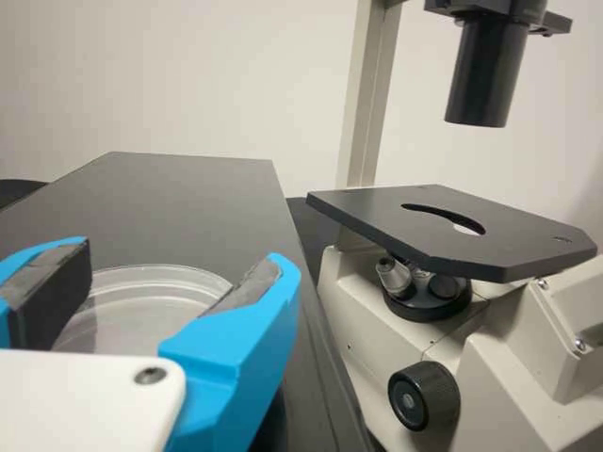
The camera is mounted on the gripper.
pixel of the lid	(141,306)
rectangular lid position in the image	Not in view
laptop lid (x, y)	Not found
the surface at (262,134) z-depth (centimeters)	93.5
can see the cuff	No
